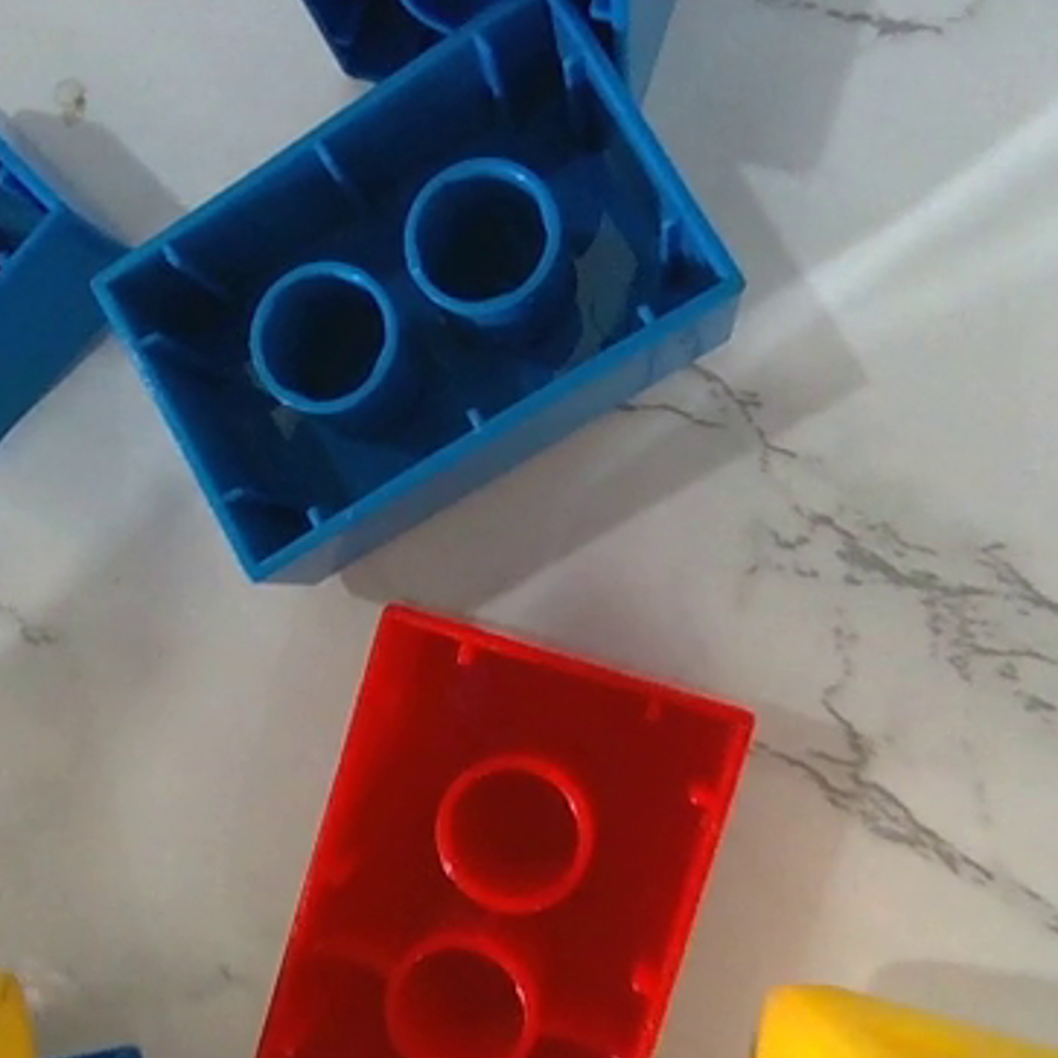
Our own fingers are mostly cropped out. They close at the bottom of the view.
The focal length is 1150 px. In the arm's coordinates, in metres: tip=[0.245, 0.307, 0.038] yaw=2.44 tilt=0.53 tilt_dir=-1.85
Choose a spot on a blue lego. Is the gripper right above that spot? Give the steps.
Blue lego: pixel (482, 255)
Spot straight below the gripper: (408, 1022)
Error right in the picture ≈ 0.005 m
Error up in the picture ≈ 0.068 m
Picture right, in the arm's axes = (cos(yaw), sin(yaw)) = (cos(2.44), sin(2.44)) = (-0.764, 0.645)
Picture up, in the arm's axes = (-sin(yaw), cos(yaw)) = (-0.645, -0.764)
Move = error right * picture right + error up * picture up = 0.005 * (-0.764, 0.645) + 0.068 * (-0.645, -0.764) = (-0.048, -0.049) m
Goal = tip + move = (0.245, 0.307) + (-0.048, -0.049) = (0.197, 0.258) m
Length of the move = sqrt((-0.048)^2 + (-0.049)^2) = 0.069 m
Lined up (within 0.02 m)? 0.069 >= 0.02, so no
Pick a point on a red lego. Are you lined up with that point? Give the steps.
Red lego: pixel (534, 800)
Spot straight below the gripper: (408, 1022)
Error right in the picture ≈ 0.010 m
Error up in the picture ≈ 0.019 m
Picture right, in the arm's axes = (cos(yaw), sin(yaw)) = (cos(2.44), sin(2.44)) = (-0.764, 0.645)
Picture up, in the arm's axes = (-sin(yaw), cos(yaw)) = (-0.645, -0.764)
Move = error right * picture right + error up * picture up = 0.010 * (-0.764, 0.645) + 0.019 * (-0.645, -0.764) = (-0.020, -0.008) m
Goal = tip + move = (0.245, 0.307) + (-0.020, -0.008) = (0.225, 0.299) m
Length of the move = sqrt((-0.020)^2 + (-0.008)^2) = 0.022 m
Lined up (within 0.02 m)? 0.022 >= 0.02, so no
